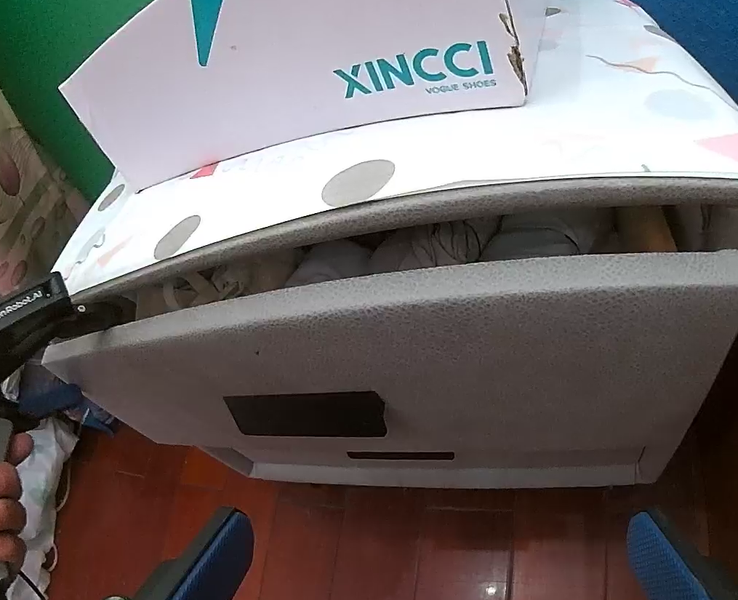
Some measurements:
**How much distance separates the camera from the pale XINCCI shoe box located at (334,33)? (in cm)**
17 cm

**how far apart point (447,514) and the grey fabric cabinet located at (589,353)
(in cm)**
42 cm

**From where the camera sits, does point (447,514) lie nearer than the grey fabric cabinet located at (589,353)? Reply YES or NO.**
NO

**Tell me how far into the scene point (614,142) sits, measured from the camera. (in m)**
0.14 m

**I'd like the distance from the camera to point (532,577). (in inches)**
16 in

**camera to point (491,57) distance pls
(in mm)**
163 mm

